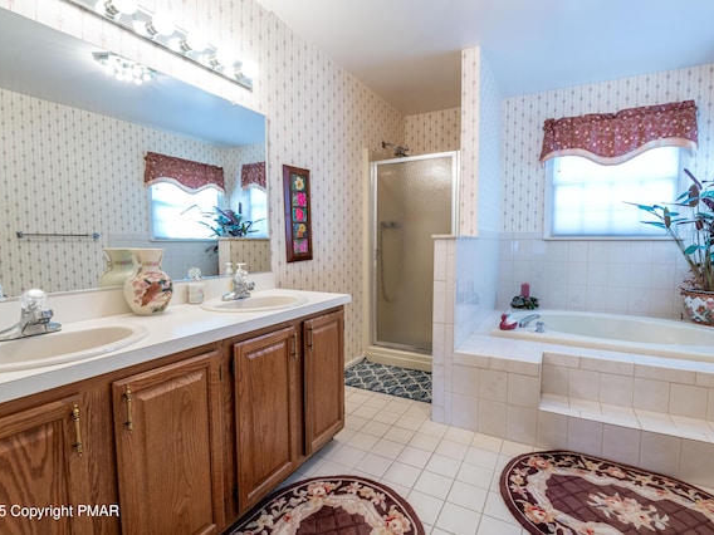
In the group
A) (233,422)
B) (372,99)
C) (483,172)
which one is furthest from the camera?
(372,99)

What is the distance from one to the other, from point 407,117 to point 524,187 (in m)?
1.48

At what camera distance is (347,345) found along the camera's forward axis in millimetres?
3162

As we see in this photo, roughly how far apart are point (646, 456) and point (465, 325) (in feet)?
3.71

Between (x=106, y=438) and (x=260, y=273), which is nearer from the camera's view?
(x=106, y=438)

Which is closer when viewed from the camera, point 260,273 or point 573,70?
point 260,273

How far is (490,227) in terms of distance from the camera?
10.4 feet

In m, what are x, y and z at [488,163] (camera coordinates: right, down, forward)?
(1.08, -0.85, 2.93)

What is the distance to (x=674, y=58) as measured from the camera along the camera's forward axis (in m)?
2.68

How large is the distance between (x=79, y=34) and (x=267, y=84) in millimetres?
994

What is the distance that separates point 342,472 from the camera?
1.79 metres

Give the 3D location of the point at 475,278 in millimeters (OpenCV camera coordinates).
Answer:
(905, 81, 2726)

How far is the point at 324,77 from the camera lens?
2.75 m

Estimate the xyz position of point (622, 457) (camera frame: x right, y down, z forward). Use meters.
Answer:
(1.36, 0.97, 1.82)

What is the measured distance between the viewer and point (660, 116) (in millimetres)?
2858

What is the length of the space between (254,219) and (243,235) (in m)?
0.13

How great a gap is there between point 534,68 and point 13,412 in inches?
141

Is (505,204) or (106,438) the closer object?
(106,438)

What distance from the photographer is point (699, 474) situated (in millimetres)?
1670

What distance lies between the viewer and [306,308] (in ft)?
5.55

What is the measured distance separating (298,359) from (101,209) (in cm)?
103

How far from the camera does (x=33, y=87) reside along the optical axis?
1.32m

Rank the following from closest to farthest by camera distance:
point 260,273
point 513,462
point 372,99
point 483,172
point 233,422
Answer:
point 233,422
point 513,462
point 260,273
point 483,172
point 372,99
